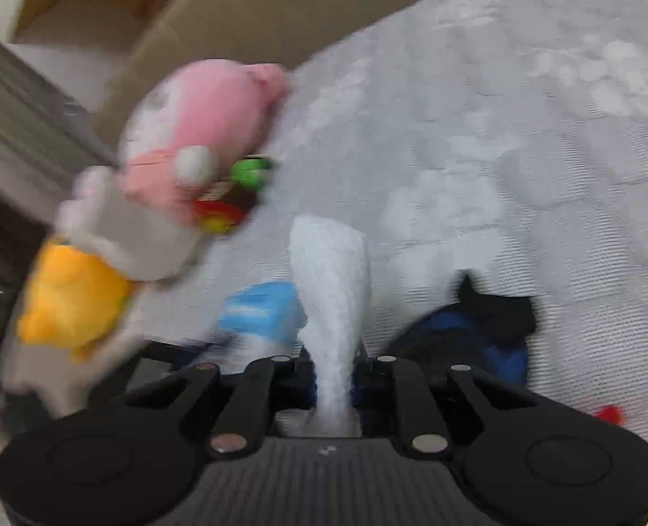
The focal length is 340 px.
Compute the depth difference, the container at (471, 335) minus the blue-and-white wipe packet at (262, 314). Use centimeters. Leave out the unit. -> -5.2
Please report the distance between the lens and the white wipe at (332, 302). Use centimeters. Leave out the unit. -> 11.9
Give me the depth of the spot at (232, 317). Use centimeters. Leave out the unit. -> 24.2
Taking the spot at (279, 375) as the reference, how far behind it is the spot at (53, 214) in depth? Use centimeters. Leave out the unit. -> 126.0
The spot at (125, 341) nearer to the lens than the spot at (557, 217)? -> Nope.
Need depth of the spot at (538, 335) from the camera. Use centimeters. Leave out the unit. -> 16.7
